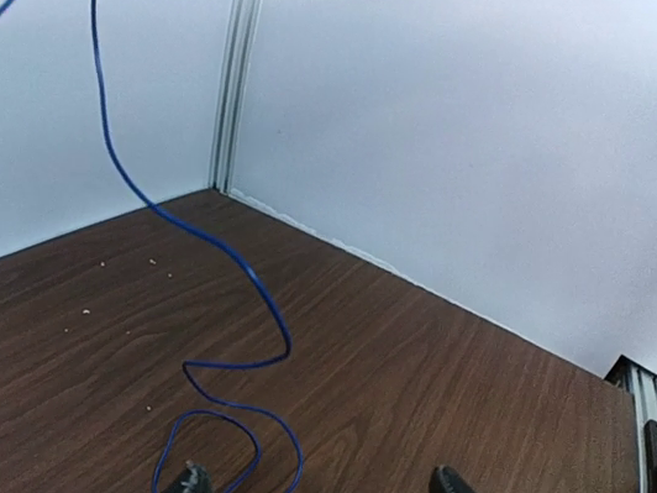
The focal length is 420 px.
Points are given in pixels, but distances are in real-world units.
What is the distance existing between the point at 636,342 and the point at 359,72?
530mm

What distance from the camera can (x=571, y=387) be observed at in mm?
397

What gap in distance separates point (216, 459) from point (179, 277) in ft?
0.756

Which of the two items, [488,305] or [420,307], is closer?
[420,307]

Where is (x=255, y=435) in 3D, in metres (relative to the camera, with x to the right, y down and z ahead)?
(-0.053, 0.138, 0.279)

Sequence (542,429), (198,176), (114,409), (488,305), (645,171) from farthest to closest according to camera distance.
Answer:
(198,176) → (488,305) → (645,171) → (542,429) → (114,409)

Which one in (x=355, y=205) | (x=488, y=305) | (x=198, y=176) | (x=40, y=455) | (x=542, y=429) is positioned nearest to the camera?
(x=40, y=455)

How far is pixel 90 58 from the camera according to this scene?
0.427 m

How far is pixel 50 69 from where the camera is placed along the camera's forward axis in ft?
1.264

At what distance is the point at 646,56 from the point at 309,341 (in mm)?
495

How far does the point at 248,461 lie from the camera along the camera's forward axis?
0.258m

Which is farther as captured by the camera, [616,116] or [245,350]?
[616,116]

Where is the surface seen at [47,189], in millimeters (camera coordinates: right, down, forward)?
(-356, -78, 444)

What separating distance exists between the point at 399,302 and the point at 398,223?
0.139 m

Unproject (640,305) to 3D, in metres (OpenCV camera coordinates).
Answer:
(0.405, 0.069, 0.432)

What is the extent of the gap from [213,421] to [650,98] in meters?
0.554

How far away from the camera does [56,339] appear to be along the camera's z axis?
1.012 ft

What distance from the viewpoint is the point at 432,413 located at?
1.099ft

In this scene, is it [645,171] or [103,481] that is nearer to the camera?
[103,481]

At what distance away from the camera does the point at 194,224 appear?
550 millimetres

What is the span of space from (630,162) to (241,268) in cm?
48.0

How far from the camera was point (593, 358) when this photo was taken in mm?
483

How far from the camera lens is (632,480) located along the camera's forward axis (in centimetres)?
28.4
